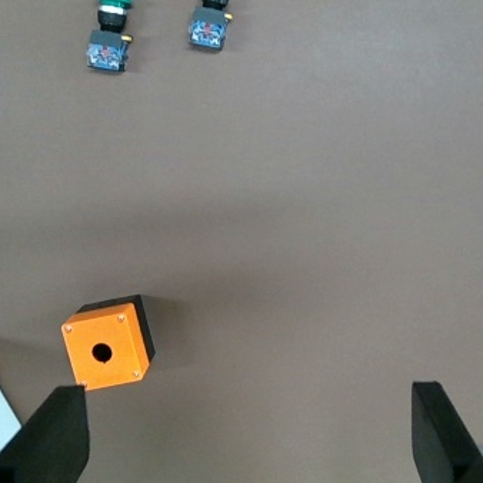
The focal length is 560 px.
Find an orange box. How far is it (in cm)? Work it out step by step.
Position in the image: (107, 343)
Edges: (67, 355), (147, 336)
Size in the image = √((147 - 67)² + (355 - 336)²) = 82 px
Real size ≈ 8.6 cm
Distance = focal length · real size / size in the image = 560 · 8.6 / 82 = 58.7 cm
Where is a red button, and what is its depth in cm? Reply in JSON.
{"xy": [212, 6], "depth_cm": 58.6}
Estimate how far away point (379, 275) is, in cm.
64.5
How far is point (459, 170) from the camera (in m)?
0.629
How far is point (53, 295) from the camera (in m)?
0.647
